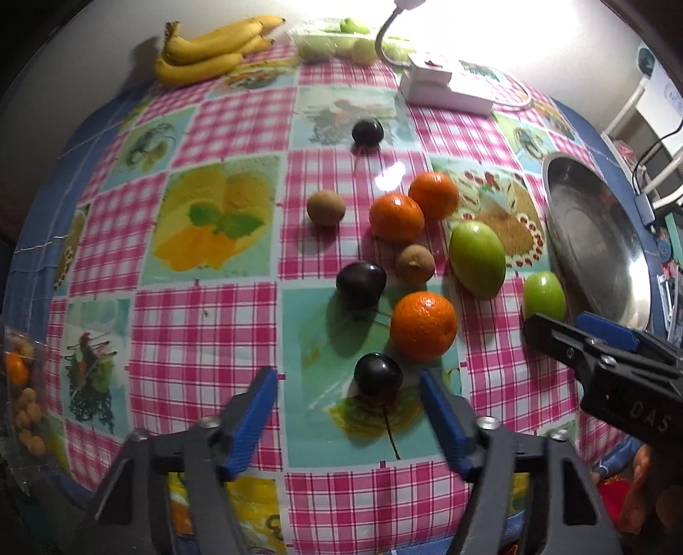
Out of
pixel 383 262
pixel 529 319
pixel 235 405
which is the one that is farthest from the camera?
pixel 383 262

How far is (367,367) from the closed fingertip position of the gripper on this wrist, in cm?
1.3

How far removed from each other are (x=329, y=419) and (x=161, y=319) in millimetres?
135

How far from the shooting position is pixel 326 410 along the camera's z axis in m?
0.14

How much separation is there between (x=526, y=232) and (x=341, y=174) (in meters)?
0.17

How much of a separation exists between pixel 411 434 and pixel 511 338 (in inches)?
3.88

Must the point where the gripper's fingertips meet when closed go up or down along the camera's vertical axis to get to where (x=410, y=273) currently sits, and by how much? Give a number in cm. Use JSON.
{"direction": "up", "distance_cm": 5.1}

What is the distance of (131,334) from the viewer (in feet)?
0.49

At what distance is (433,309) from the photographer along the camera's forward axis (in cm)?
13.0

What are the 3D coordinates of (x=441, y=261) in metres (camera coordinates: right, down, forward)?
(0.067, -0.027, 0.175)

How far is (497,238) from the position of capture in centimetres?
14.8

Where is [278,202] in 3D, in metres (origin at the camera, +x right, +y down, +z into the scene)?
(-0.050, -0.073, 0.181)

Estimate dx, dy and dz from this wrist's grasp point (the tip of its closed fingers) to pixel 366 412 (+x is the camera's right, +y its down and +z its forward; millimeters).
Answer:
(12, 31, 14)

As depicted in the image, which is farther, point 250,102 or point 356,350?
point 250,102

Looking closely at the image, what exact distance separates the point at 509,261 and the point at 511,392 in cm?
10.2

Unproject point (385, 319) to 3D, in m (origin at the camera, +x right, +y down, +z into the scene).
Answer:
(0.025, 0.012, 0.162)

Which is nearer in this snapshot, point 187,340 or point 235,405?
point 235,405

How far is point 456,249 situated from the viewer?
0.496 feet

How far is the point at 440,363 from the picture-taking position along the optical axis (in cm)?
15.5

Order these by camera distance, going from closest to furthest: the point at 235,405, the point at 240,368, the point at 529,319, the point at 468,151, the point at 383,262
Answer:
the point at 235,405, the point at 529,319, the point at 240,368, the point at 383,262, the point at 468,151

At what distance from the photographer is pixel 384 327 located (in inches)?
6.29

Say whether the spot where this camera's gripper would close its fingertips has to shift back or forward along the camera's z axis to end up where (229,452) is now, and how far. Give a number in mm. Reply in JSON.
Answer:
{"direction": "back", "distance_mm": 69}

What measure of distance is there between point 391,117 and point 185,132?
223mm

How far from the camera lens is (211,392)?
0.14m

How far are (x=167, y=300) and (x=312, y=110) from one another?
0.22 meters

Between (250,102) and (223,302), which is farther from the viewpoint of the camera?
(250,102)

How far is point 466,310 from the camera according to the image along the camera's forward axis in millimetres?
166
